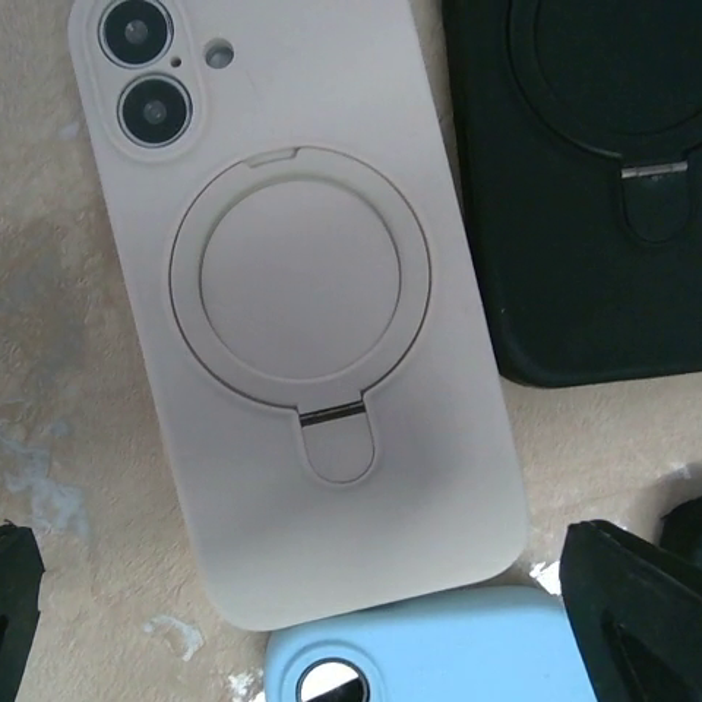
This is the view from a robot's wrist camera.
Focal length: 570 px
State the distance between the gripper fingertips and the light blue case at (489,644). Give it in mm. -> about 63 mm
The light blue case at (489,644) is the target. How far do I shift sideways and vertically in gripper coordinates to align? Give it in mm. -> 43 mm to the right / 43 mm down
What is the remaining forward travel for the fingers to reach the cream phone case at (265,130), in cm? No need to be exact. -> about 6 cm
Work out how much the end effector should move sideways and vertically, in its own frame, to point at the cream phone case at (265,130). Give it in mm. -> 8 mm to the left / 62 mm up
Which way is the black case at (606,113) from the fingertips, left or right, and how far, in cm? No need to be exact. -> 7 cm to the right
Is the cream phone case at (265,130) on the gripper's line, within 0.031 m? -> no
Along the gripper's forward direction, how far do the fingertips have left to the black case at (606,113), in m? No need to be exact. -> about 0.06 m
